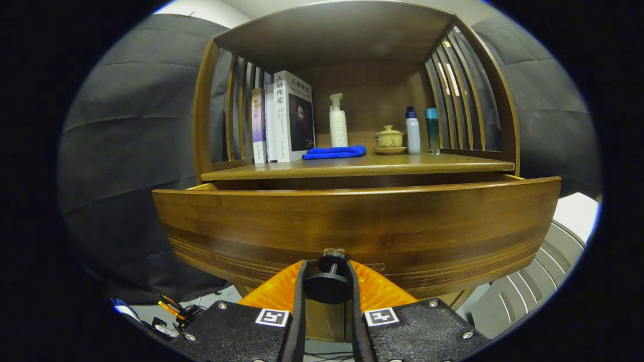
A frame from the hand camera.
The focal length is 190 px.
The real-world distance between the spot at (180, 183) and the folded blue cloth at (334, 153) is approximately 77.6 centimeters.
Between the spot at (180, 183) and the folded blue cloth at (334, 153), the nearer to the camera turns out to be the folded blue cloth at (334, 153).
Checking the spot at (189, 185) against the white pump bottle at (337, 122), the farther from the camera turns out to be the spot at (189, 185).
